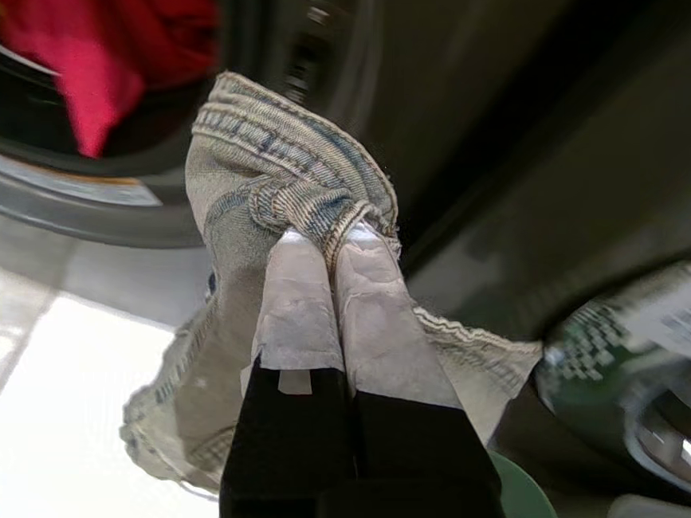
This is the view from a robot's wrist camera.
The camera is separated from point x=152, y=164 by 41.3 cm.
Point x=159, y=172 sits 41.7 cm from the camera.
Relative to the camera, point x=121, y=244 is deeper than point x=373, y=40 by 23.5 cm.
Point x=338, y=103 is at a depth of 29.6 cm.
